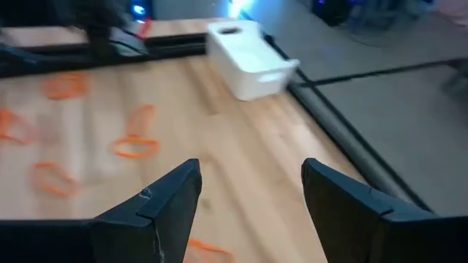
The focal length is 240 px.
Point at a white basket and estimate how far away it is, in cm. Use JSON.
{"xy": [254, 70], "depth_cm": 45.9}
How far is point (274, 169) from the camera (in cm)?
41.0
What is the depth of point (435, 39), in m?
3.280
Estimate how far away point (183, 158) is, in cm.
39.4
